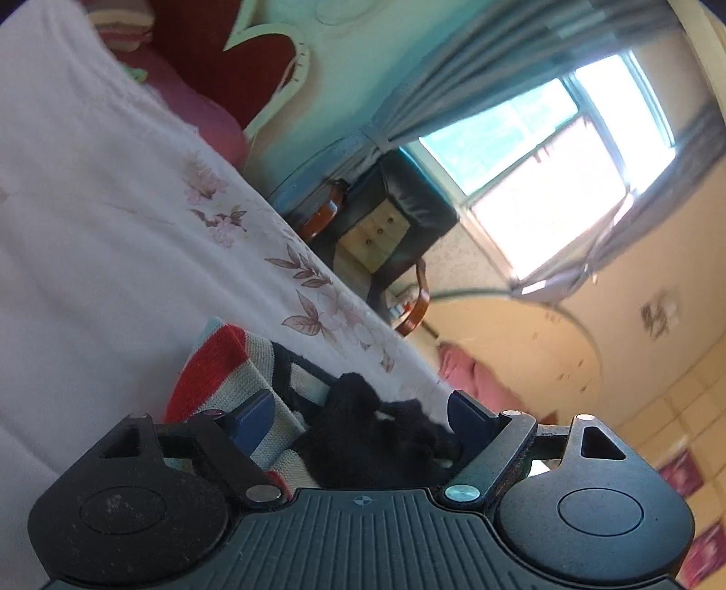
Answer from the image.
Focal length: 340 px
Query: Along the viewing direction, how far away is the black armchair at (x=399, y=218)?
Result: 1.41 metres
Query: How far into the scene is the pale floral bedsheet at (x=91, y=253), counting from the camera?
Result: 0.13 metres
Query: Judging from the image, how far is the black armchair at (x=399, y=218) from the pale floral bedsheet at (x=91, y=253)?
Result: 1.37 metres
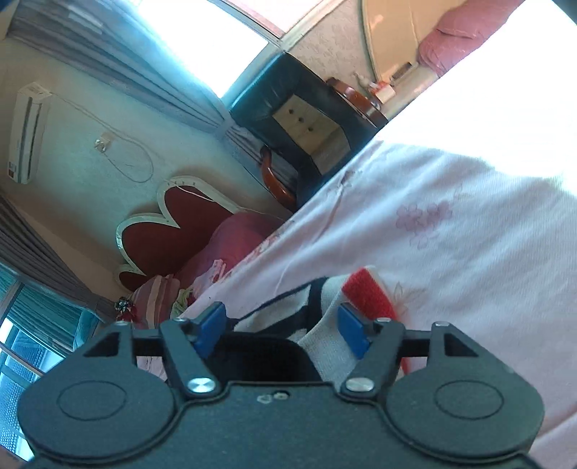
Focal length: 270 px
Query: Along the viewing direction, how far away is the wooden stand at (x=356, y=97)?
Result: 0.91 metres
Query: How far into the scene is the red heart-shaped headboard at (x=169, y=231), counting from the camera?
Result: 1.82 metres
Query: Judging from the image, how far is the wooden stand at (x=356, y=97) from pixel (x=488, y=216)?
Result: 0.98 metres
